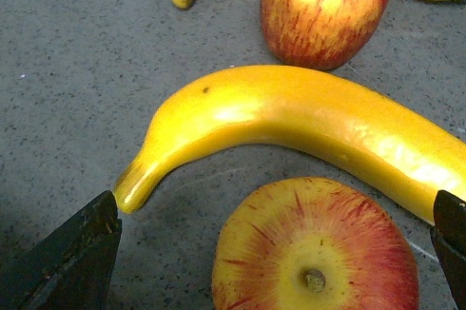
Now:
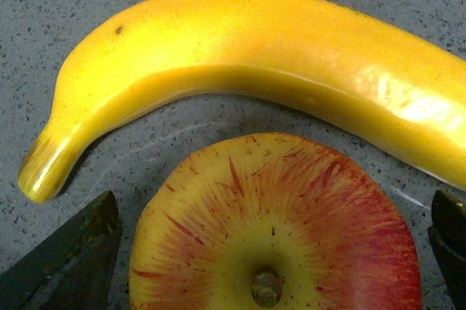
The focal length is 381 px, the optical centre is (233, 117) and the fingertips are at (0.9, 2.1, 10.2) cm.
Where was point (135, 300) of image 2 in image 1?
[224, 279]
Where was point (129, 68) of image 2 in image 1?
[210, 119]
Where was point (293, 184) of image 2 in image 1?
[337, 212]
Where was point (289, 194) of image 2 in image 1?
[334, 218]
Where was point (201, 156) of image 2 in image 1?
[273, 187]
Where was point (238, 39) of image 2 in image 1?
[294, 107]
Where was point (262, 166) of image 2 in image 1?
[317, 198]
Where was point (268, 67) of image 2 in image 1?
[314, 130]
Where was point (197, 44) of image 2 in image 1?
[264, 107]
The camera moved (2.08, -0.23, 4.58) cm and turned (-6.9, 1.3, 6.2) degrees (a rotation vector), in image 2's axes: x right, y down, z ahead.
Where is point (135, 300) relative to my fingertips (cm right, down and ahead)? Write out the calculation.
Same point in image 1: (224, 279)
Lens distortion: small
With the camera's turn undone = (224, 279) rotated by (6.9, -1.3, -6.2) degrees = (230, 228)
Parallax in x = 230 - 135 = 95 px
Pixels from centre = 230 - 233 = -3 px
Depth = (focal length * move right - pixels from centre * move ahead) / parallax = (381 * 2.08 - (-3) * 4.58) / 95 = (792.48 - (-13.74)) / 95 = 806.22 / 95 = 8.5 cm
Right of the camera = (x - centre x) * depth / focal length = (135 - 233) * 8.5 / 381 = -2.2 cm
Down from the camera = (y - centre y) * depth / focal length = (300 - 117) * 8.5 / 381 = 4.1 cm
Offset = (right, down, depth) - fingertips = (-2.2, 4.1, 8.5) - (0.9, 2.1, 10.2) = (-3.1, 2.0, -1.7) cm
Would closing now pinch that exact spot? maybe
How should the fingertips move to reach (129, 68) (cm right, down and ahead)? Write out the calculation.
Same point in image 1: (210, 119)
Lens distortion: small
With the camera's turn undone = (210, 119) rotated by (6.9, -1.3, -6.2) degrees = (199, 76)
Parallax in x = 199 - 129 = 70 px
Pixels from centre = 199 - 233 = -34 px
Depth = (focal length * move right - pixels from centre * move ahead) / parallax = (381 * 2.08 - (-34) * 4.58) / 70 = (792.48 - (-155.72)) / 70 = 948.2 / 70 = 13.5 cm
Right of the camera = (x - centre x) * depth / focal length = (129 - 233) * 13.5 / 381 = -3.7 cm
Down from the camera = (y - centre y) * depth / focal length = (68 - 117) * 13.5 / 381 = -1.7 cm
Offset = (right, down, depth) - fingertips = (-3.7, -1.7, 13.5) - (0.9, 2.1, 10.2) = (-4.6, -3.8, 3.3) cm
Would closing now pinch that exact spot? no
